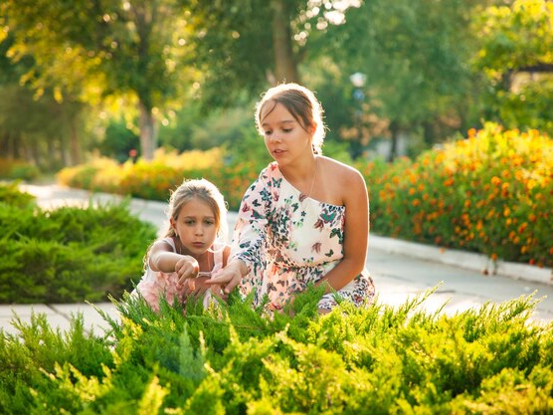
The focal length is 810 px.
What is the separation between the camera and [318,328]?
3.34 metres

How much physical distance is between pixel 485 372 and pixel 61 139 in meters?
53.5

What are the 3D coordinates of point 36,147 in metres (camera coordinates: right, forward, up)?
(-18.40, 62.22, 4.57)

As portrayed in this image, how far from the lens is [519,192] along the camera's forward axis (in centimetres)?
962

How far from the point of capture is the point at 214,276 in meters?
3.93

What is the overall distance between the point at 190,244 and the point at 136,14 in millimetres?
29187

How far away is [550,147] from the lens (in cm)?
1036

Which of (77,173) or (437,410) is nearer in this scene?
(437,410)

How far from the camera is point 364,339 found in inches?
130

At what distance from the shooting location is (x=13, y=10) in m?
28.6

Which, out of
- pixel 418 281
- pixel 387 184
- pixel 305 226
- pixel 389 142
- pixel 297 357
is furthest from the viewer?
pixel 389 142

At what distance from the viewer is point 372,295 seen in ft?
15.7

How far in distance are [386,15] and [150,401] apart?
2713 cm

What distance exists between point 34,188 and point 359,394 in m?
37.3

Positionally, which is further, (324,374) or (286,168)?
(286,168)

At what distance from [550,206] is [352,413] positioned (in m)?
6.98

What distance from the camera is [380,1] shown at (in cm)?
2467

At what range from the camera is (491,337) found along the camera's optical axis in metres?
3.21

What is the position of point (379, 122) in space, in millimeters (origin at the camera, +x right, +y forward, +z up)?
(6575, 52002, 5400)

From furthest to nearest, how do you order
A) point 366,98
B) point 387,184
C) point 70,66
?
point 366,98 → point 70,66 → point 387,184

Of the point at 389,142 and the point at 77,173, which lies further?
the point at 389,142

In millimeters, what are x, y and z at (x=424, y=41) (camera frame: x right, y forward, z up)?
(5519, 30434, 6207)

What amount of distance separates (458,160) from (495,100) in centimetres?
615
